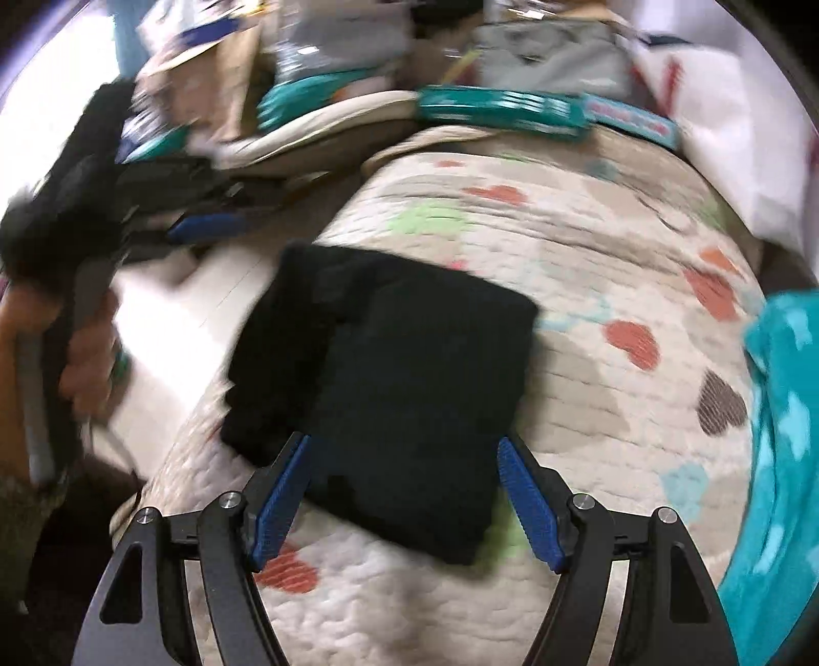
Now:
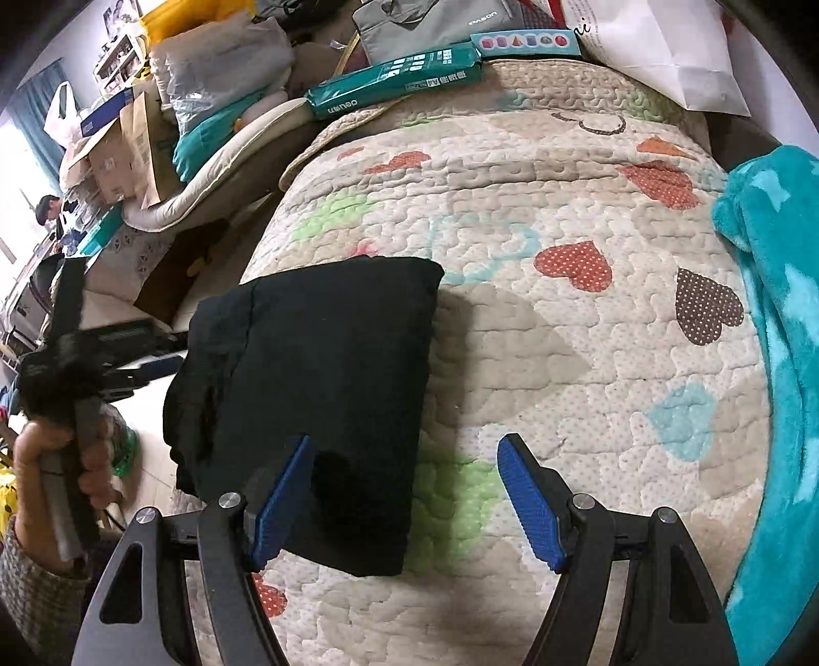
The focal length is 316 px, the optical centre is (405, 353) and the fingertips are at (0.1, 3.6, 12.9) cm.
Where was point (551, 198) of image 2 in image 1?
[624, 277]
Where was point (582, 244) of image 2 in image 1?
[641, 325]
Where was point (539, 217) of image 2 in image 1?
[612, 290]
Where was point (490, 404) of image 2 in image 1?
[551, 437]
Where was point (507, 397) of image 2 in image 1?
[564, 435]
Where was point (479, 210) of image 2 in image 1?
[565, 267]
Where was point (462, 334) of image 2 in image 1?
[537, 372]
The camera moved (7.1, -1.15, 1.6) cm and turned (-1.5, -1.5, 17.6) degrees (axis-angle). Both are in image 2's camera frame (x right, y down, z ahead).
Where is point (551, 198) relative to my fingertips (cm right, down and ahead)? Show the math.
Same point in image 1: (624, 277)
Lens distortion: too large to triangulate
Depth ≈ 25.8 cm
Right of the camera ≈ 14.3 cm
Down from the camera ≈ -15.2 cm
Offset = (right, down, depth) − fingertips = (14.3, -15.2, 25.8) − (0.1, 3.6, 12.9) = (14.2, -18.8, 12.9) cm
Would the fingertips close on that exact spot? no
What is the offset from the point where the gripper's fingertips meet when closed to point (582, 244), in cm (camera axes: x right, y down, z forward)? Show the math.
Same point in image 1: (641, 325)
Lens distortion: too large to triangulate
Depth ≈ 22.4 cm
Right of the camera ≈ 14.9 cm
Down from the camera ≈ -9.2 cm
Offset = (right, down, depth) − fingertips = (14.9, -9.2, 22.4) − (0.1, 3.6, 12.9) = (14.8, -12.8, 9.5) cm
Would the fingertips close on that exact spot? no
